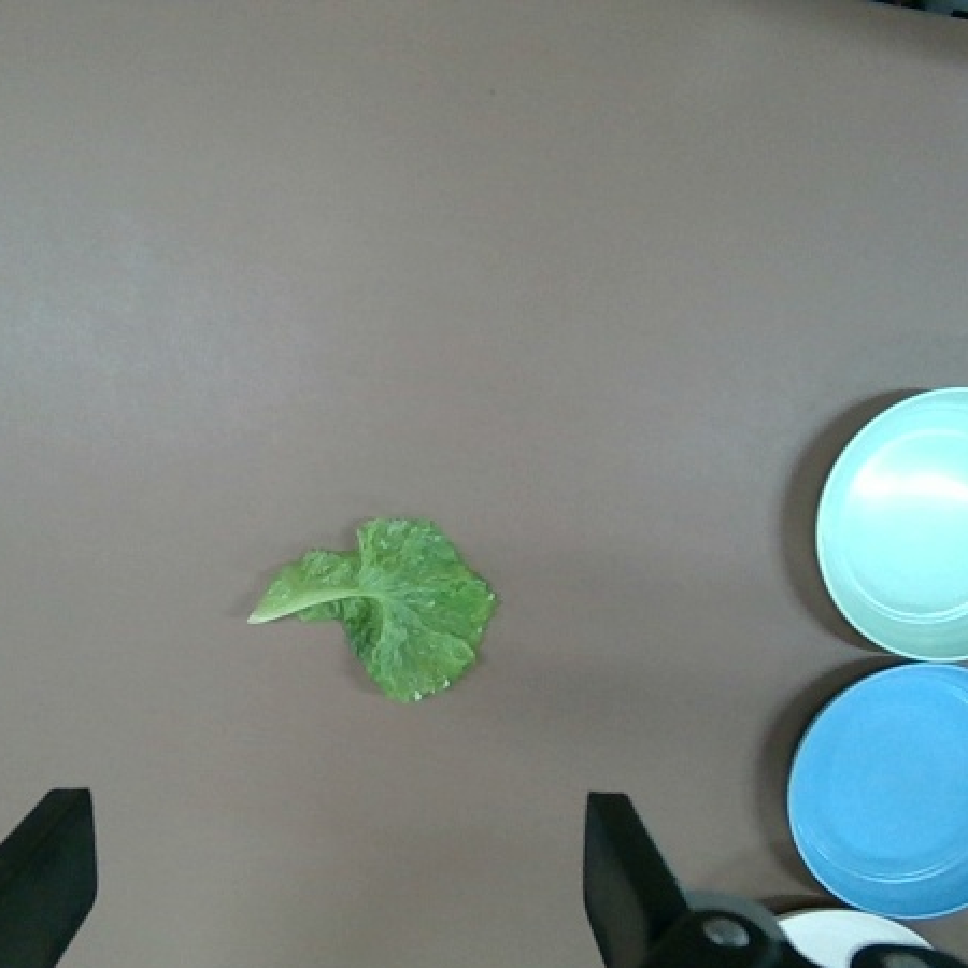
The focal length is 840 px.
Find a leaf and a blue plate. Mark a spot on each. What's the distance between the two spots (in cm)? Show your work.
Leaf: pixel (386, 609), depth: about 59.8 cm
Blue plate: pixel (917, 790), depth: about 63.0 cm
Offset across the image: about 42.9 cm
Depth offset = 63.0 - 59.8 = 3.2 cm
Distance = sqrt(offset across the image^2 + depth offset^2) = sqrt(42.9^2 + 3.2^2) = 43.0 cm
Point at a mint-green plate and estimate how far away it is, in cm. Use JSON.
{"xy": [945, 523], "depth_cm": 61.0}
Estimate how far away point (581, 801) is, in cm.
63.4
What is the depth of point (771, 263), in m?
0.597
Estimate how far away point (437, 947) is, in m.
0.644
